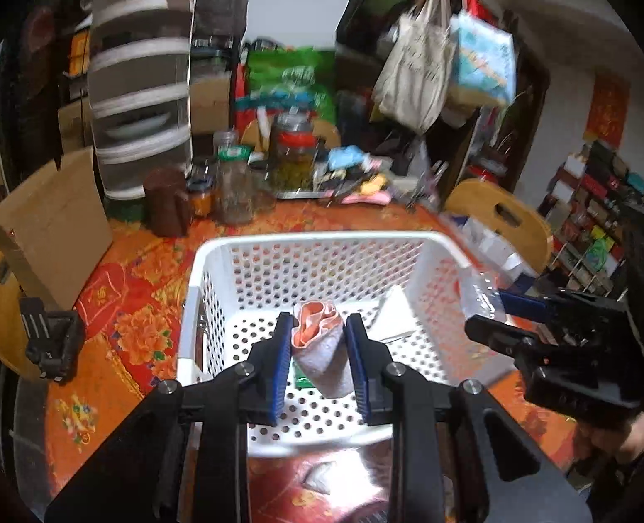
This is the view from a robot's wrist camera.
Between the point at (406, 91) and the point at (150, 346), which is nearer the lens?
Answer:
point at (150, 346)
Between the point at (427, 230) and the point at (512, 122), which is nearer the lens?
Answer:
point at (427, 230)
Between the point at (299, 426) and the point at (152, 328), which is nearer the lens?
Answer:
point at (299, 426)
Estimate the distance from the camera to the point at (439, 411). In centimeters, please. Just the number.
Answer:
6.3
